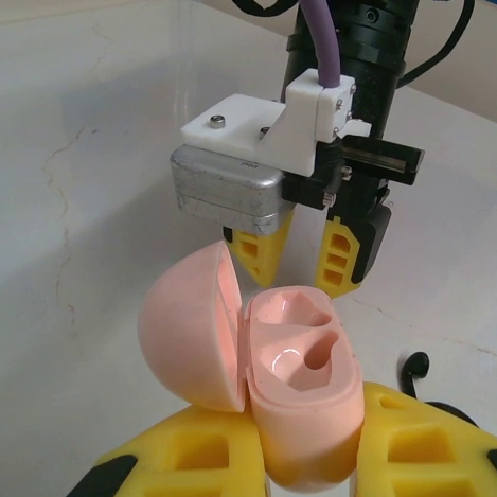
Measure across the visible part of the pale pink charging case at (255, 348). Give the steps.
True size ≈ 4.3 cm
Edges: (166, 271), (357, 438)
Size in the image = √((357 - 166)² + (438 - 271)²) = 254 px
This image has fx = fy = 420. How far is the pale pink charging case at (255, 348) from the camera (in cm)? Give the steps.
Depth = focal length × true size / size in the image = 420 × 4.3 / 254 = 7.1 cm
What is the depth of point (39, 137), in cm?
33.5
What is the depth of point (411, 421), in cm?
7.0
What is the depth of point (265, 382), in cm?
6.9
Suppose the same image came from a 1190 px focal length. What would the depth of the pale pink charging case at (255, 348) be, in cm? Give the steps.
Depth = focal length × true size / size in the image = 1190 × 4.3 / 254 = 20.1 cm
